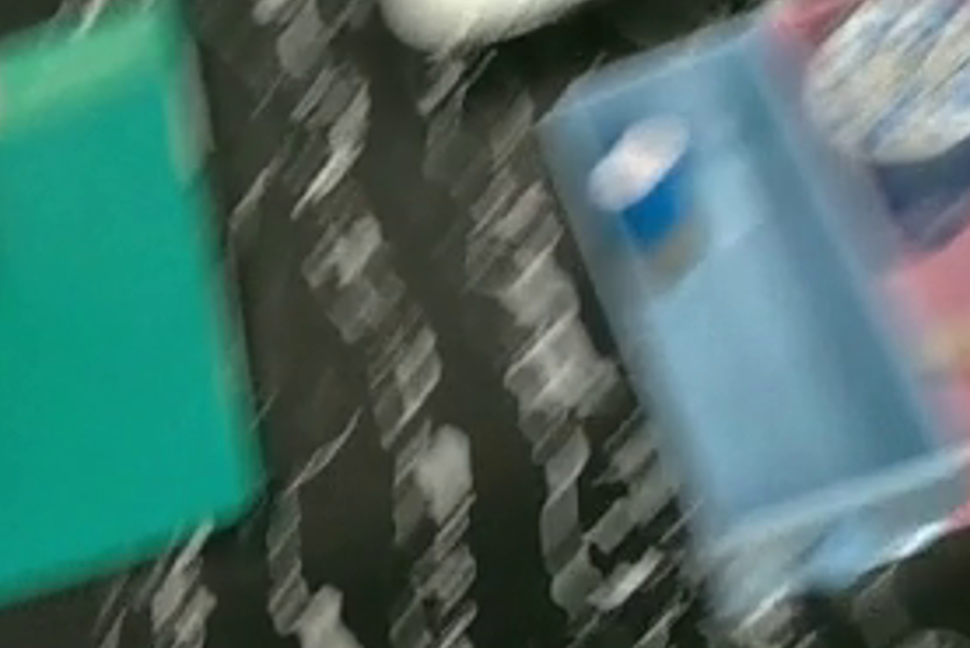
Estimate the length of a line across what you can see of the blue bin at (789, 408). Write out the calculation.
True size ≈ 18.3 cm
Edges: (653, 58), (853, 574)
Apparent size = sqrt((853 - 653)^2 + (574 - 58)^2) = 553 px
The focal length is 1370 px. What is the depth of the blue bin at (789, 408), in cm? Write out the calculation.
Depth = focal length * true size / apparent size = 1370 * 18.3 / 553 = 45.3 cm
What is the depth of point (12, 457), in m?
0.535
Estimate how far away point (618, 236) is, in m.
0.464
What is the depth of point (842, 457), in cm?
46.5
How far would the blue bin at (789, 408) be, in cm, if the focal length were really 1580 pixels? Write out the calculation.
Depth = focal length * true size / apparent size = 1580 * 18.3 / 553 = 52.3 cm
